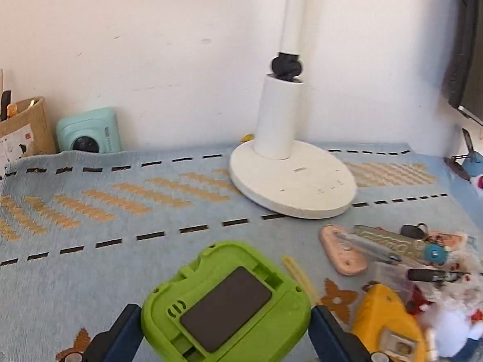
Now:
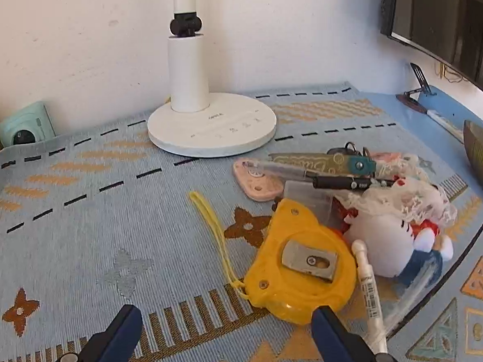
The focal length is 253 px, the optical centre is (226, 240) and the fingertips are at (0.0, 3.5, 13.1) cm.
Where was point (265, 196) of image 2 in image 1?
[354, 271]
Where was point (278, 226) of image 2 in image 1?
[376, 311]
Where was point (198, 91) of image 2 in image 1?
[286, 138]
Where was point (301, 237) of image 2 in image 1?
[393, 324]
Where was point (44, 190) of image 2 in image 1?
[108, 213]
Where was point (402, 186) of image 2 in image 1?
[468, 282]
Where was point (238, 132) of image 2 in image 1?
[325, 195]
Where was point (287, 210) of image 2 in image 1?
[383, 297]
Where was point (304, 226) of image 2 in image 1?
[395, 315]
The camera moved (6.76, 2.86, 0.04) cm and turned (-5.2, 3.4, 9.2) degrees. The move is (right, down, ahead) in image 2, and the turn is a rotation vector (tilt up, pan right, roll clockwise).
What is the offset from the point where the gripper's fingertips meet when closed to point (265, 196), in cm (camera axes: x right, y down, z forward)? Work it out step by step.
In image 1: (354, 271)
Lens distortion: too large to triangulate
Estimated depth ~ 20.7 cm
Right of the camera = (x - centre x) * depth / focal length = (265 - 226) * 20.7 / 253 = 3.2 cm
Down from the camera = (y - centre y) * depth / focal length = (196 - 240) * 20.7 / 253 = -3.6 cm
From the fingertips = (right, down, depth) - fingertips = (3.2, -3.6, 20.7) - (0.0, 3.5, 13.1) = (3.2, -7.1, 7.6) cm
Would the fingertips close on that exact spot? no
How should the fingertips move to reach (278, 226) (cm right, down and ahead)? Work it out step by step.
In image 1: (376, 311)
Lens distortion: too large to triangulate
Estimated depth ~ 15.4 cm
Right of the camera = (x - centre x) * depth / focal length = (278 - 226) * 15.4 / 253 = 3.2 cm
Down from the camera = (y - centre y) * depth / focal length = (226 - 240) * 15.4 / 253 = -0.9 cm
From the fingertips = (right, down, depth) - fingertips = (3.2, -0.9, 15.4) - (0.0, 3.5, 13.1) = (3.2, -4.4, 2.3) cm
Would the fingertips close on that exact spot? no
